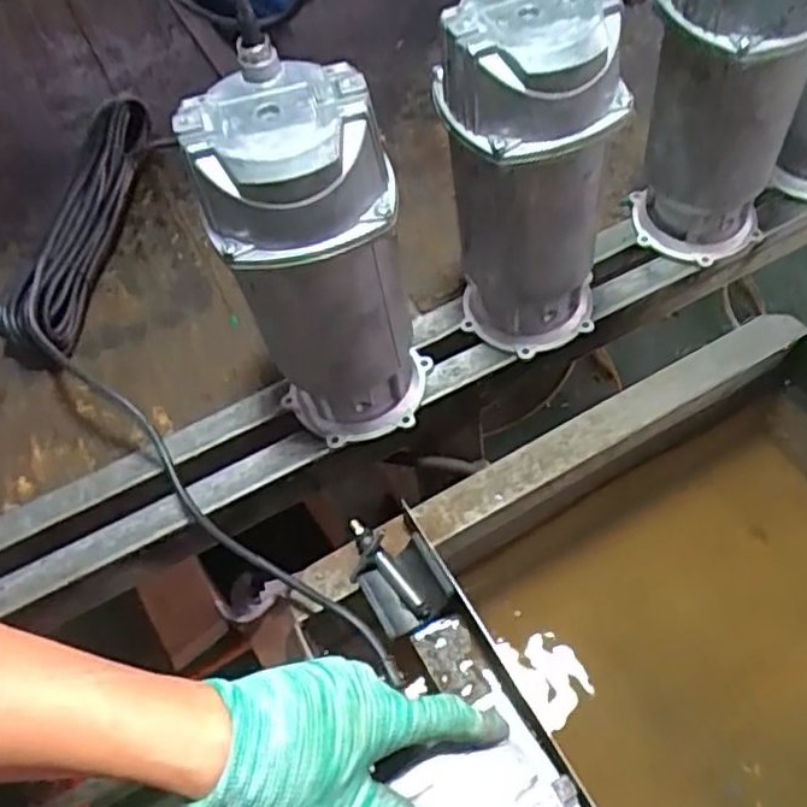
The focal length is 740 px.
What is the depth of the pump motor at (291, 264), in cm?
57.7
